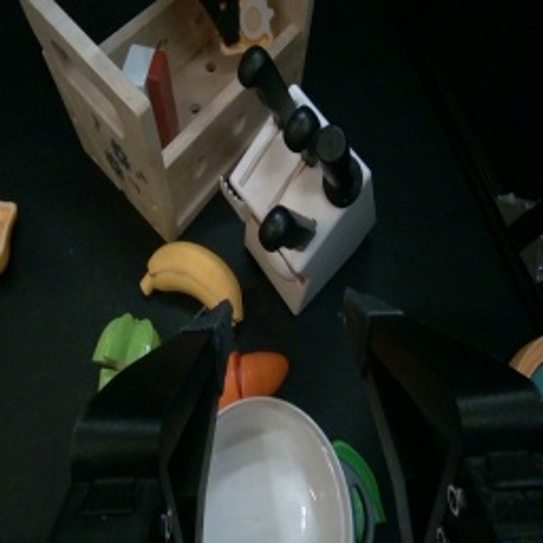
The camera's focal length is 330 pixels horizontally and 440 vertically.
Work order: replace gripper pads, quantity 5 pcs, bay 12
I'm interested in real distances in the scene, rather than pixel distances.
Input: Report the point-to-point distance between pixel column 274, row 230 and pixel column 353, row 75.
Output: Roughly 33.4 centimeters in a straight line.
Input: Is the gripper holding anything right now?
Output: Nothing; it looks open and empty.
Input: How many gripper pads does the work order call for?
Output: The work order calls for 5 pcs.
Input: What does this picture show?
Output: It shows an open black gripper over a dark surface with toy-like food, a white dish, a block of black-handled tools and a wooden box.
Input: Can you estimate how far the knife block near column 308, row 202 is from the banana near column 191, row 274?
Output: Estimated: 11.6 centimeters.
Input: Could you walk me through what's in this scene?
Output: A dark surface holds what look like toy kitchen items, including a yellow banana, a green item, an orange item and a white oval dish. Behind them are a pale block with black handles sticking out and a light wooden box with a few things inside. Two black gripper fingers reach in from the bottom of the view.
